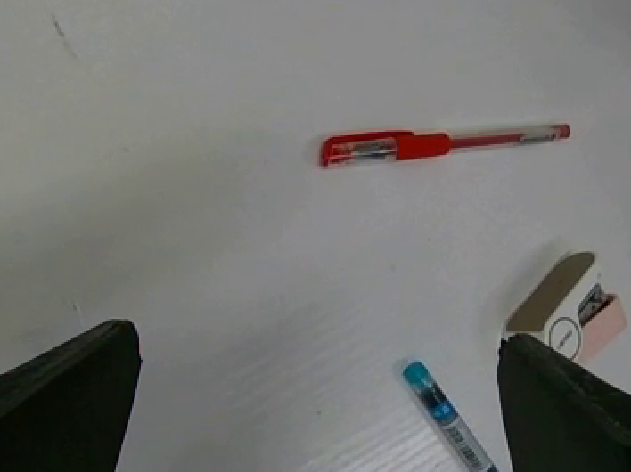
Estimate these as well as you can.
To grasp the blue pen located at (416,374), the jaws have to slide right.
In the gripper's forward direction, the gap from the tips to the blue pen located at (416,374) measures 0.074 metres.
